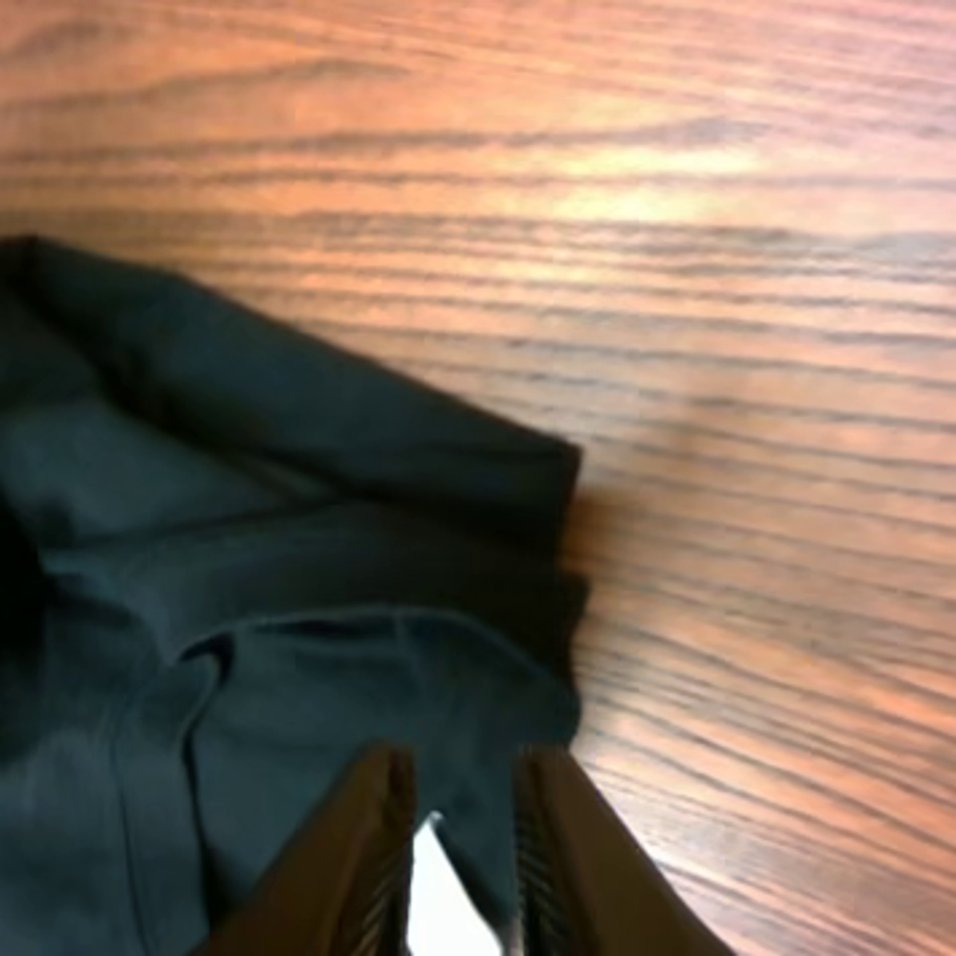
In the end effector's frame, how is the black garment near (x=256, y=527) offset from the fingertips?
5.2 centimeters left; 3.4 centimeters down; 12.3 centimeters forward
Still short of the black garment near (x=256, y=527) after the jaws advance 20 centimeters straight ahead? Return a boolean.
false
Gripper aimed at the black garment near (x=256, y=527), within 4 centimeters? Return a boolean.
false
